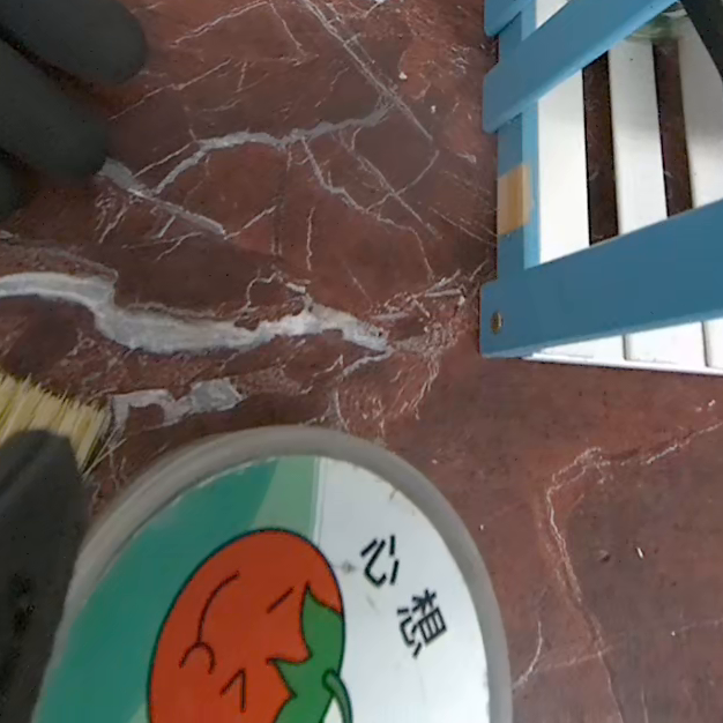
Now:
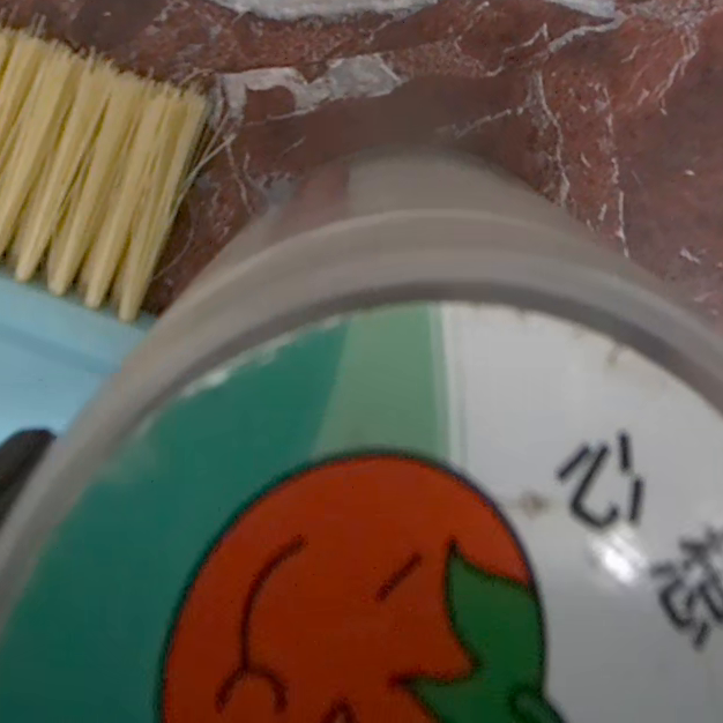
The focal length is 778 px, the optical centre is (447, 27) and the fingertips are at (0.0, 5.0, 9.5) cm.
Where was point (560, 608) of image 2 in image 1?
[353, 627]
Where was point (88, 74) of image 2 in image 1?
[22, 395]
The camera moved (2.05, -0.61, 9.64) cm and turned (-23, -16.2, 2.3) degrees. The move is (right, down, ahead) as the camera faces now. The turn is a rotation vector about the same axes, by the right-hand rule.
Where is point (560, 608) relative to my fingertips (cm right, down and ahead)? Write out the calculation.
In image 1: (353, 627)
Lens distortion: small
With the camera's turn undone = (353, 627) rotated by (23, 16.2, -2.3) degrees = (589, 231)
Shift in y = 231 - 608 = -377 px
Pixels from centre = 231 - 27 = 204 px
Depth = (focal length × move down - pixels from centre × move ahead) / shift = (778 × (-0.61) - 204 × 9.64) / (-377) = (-474.58 - 1966.56) / (-377) = -2441.14 / (-377) = 6.5 cm
Right of the camera ≈ 0.9 cm
Down from the camera ≈ 4.5 cm
Offset = (right, down, depth) - fingertips = (0.9, 4.5, 6.5) - (0.0, 5.0, 9.5) = (0.9, -0.5, -3.0) cm
Would closing now pinch that exact spot? no
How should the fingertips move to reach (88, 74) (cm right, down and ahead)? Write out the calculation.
In image 1: (22, 395)
Lens distortion: small
With the camera's turn undone = (22, 395) rotated by (23, 16.2, -2.3) degrees = (308, 49)
Shift in x = 308 - 88 = 220 px
Pixels from centre = 308 - 447 = -139 px
Depth = (focal length × move right - pixels from centre × move ahead) / shift = (778 × 2.05 - (-139) × 9.64) / 220 = (1594.9 - (-1339.96)) / 220 = 2934.86 / 220 = 13.3 cm
Right of the camera = (x - centre x) × depth / focal length = (88 - 447) × 13.3 / 778 = -6.1 cm
Down from the camera = (y - centre y) × depth / focal length = (74 - 27) × 13.3 / 778 = 0.8 cm
Offset = (right, down, depth) - fingertips = (-6.1, 0.8, 13.3) - (0.0, 5.0, 9.5) = (-6.1, -4.2, 3.8) cm
Would closing now pinch that exact spot? no
